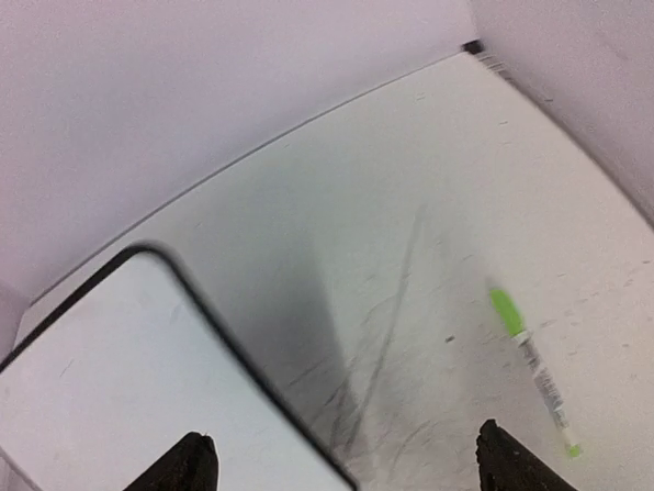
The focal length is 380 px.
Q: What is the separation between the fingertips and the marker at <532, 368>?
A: 0.200 meters.
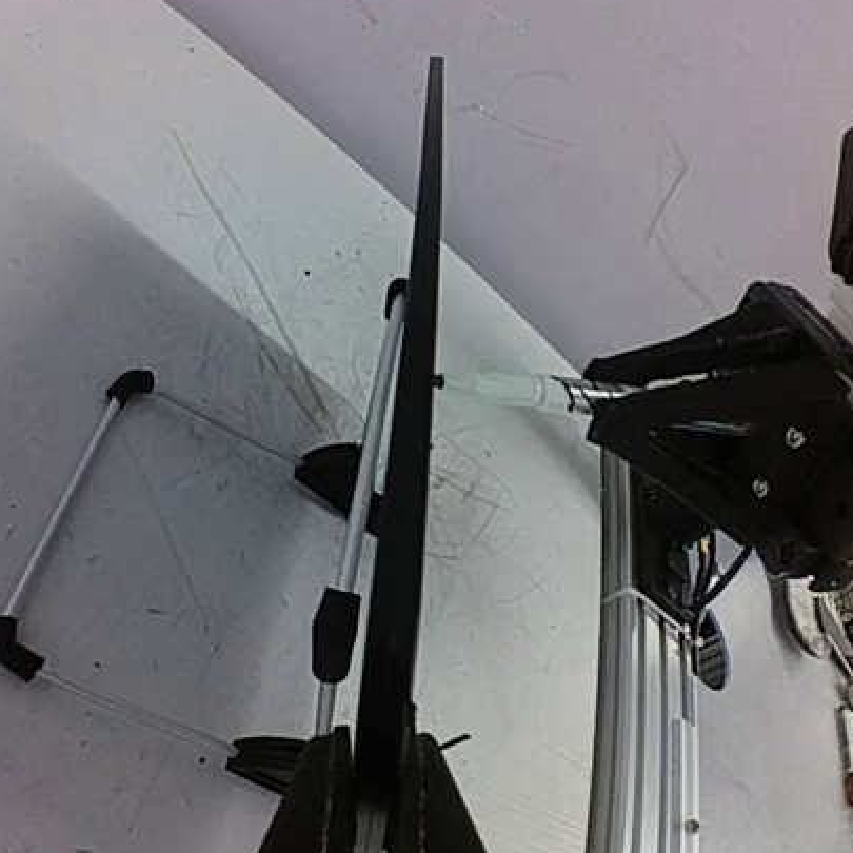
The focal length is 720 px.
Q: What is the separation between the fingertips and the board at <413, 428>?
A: 0.048 meters.
